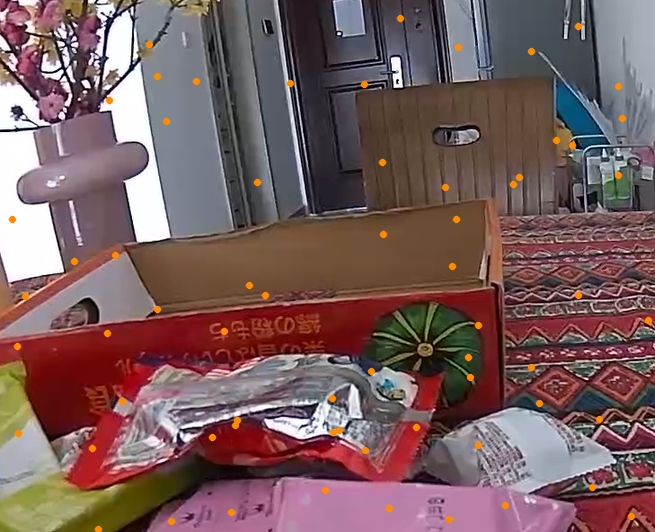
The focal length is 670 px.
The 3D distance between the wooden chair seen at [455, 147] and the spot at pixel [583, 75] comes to 6.6ft.
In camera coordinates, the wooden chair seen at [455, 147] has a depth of 4.3ft.
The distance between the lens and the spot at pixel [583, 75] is 9.6ft.
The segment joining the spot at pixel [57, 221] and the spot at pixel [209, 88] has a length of 10.2ft.
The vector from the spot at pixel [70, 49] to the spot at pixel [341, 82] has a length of 14.5ft.
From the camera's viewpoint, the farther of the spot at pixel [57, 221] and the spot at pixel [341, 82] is the spot at pixel [341, 82].
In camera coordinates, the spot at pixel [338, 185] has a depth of 16.5ft.
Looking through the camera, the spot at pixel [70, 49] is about 2.1ft away.
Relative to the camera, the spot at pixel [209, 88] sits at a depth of 11.9ft.
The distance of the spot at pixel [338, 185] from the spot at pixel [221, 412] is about 15.8ft.
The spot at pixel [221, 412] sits 0.9ft from the camera.
